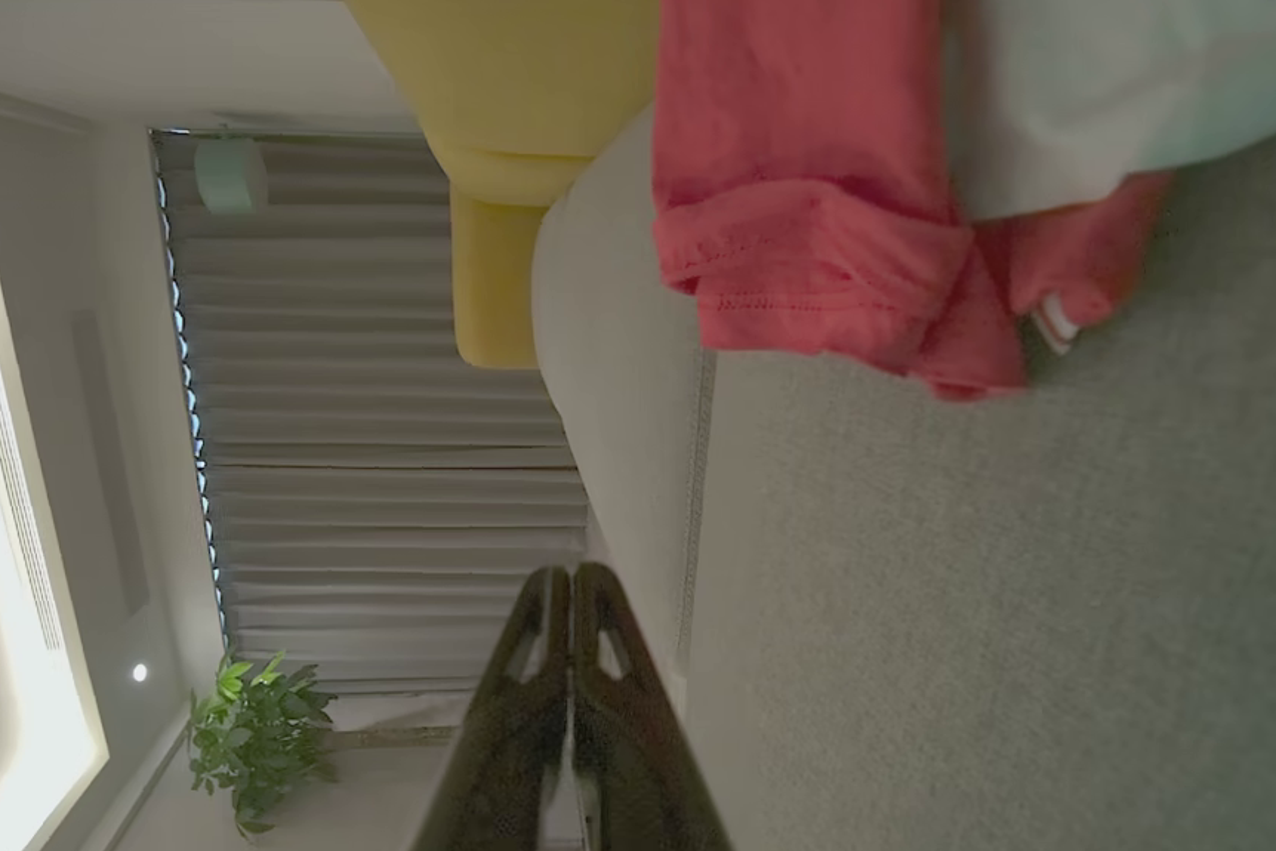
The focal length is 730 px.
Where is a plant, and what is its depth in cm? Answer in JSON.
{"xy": [258, 720], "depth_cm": 333.4}
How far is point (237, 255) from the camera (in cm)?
339.4
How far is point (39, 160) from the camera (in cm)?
279.9
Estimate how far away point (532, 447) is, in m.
3.79
